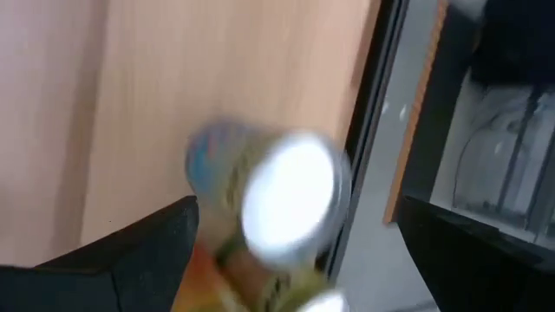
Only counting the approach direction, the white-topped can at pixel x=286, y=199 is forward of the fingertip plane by two centimetres.
